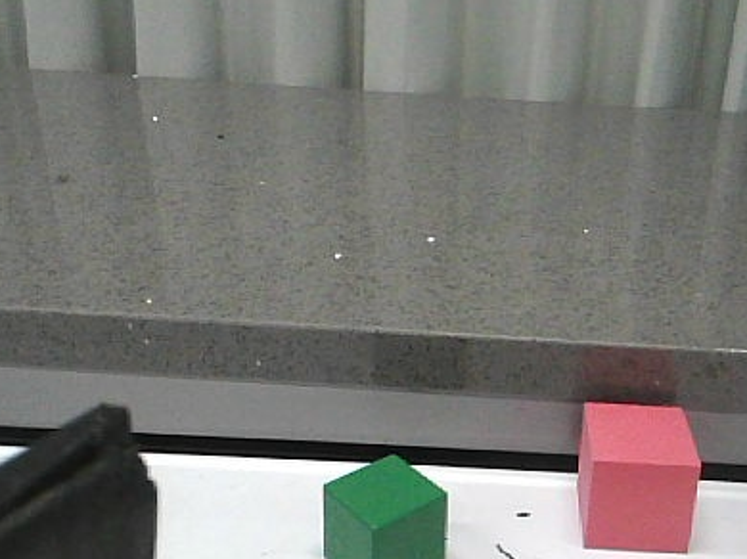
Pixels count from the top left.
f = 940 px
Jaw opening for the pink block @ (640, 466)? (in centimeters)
about 6.5 cm
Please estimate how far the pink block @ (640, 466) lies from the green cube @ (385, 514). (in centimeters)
about 14.0 cm
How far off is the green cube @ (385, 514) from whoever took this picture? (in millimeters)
about 477 mm
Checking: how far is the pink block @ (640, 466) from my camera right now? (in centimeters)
about 51.1 cm
